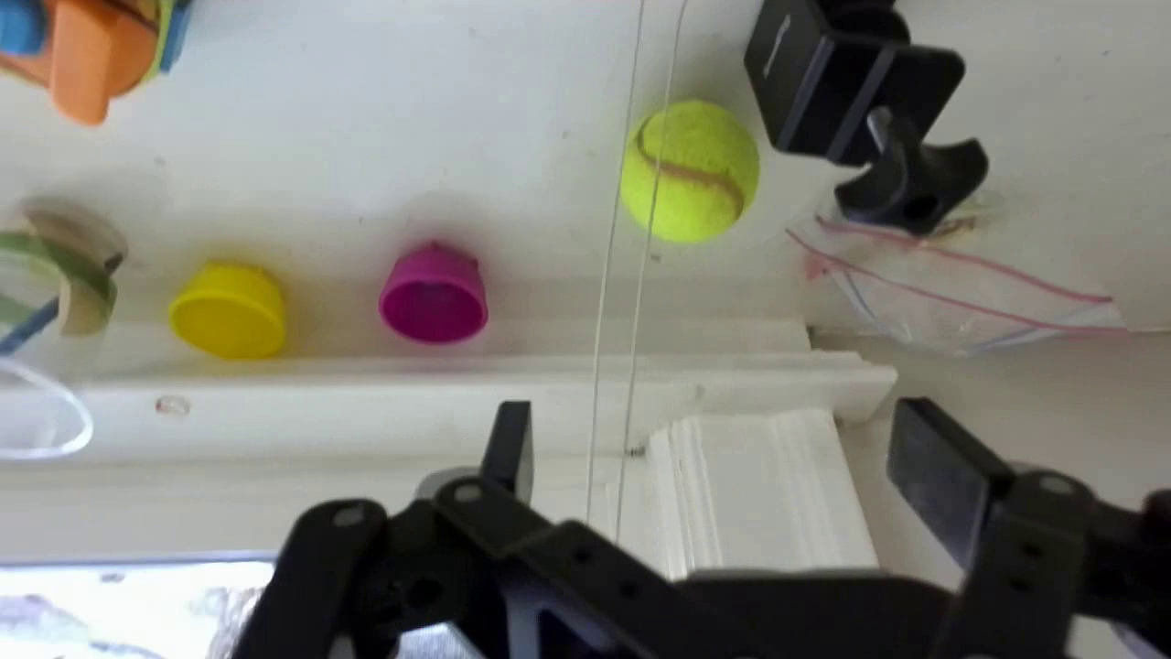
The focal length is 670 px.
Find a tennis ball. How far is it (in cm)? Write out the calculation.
Position in the image: (709, 177)
Edges: (638, 222), (738, 122)
Apparent span = √((738 - 638)² + (222 - 122)²) = 141 px
Real span ≈ 6.2 cm
Depth = focal length · real span / apparent span = 670 · 6.2 / 141 = 29.5 cm
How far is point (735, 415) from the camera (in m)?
0.402
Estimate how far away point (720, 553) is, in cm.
35.2
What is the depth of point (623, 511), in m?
0.415
